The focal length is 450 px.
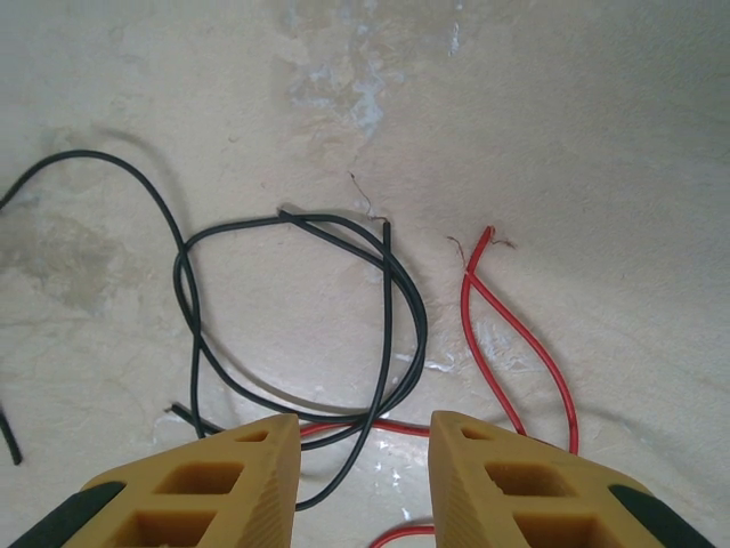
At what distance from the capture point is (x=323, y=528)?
0.205m

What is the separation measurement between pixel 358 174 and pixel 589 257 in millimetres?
97

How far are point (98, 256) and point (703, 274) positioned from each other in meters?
0.260

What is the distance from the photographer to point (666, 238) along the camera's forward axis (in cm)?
16.7

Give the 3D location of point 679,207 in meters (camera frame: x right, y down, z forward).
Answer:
(0.117, -0.024, 0.165)

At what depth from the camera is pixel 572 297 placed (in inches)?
6.89

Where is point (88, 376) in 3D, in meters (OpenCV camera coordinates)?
(-0.137, 0.053, 0.224)

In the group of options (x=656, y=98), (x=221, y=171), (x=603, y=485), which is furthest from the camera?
(x=221, y=171)

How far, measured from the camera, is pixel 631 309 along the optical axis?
0.561ft

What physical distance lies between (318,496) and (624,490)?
0.165 metres

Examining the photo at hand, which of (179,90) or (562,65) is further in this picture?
(179,90)

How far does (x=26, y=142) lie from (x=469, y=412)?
24.5 cm

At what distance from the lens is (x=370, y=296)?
191mm

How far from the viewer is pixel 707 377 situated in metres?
0.168

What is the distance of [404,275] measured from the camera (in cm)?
18.4

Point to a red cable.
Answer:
[526,337]

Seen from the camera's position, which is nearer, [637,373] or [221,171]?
[637,373]

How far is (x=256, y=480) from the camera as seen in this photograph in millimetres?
66
